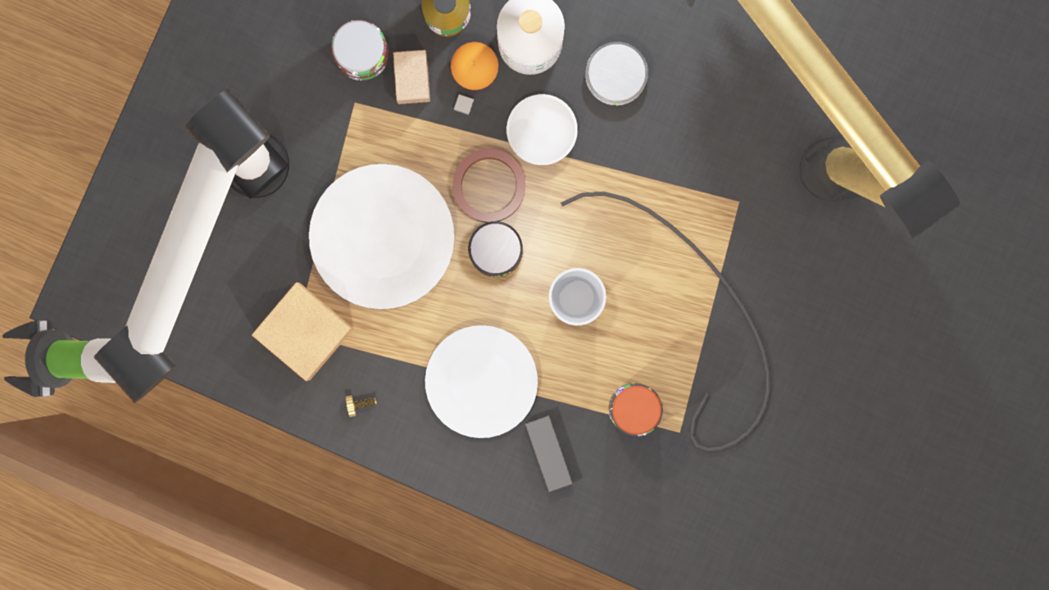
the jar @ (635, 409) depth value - 4.45 m
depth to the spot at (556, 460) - 4.54 m
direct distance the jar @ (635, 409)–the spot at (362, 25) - 0.63 m
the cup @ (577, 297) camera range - 4.57 m
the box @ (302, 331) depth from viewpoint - 4.48 m
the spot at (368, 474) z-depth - 5.49 m
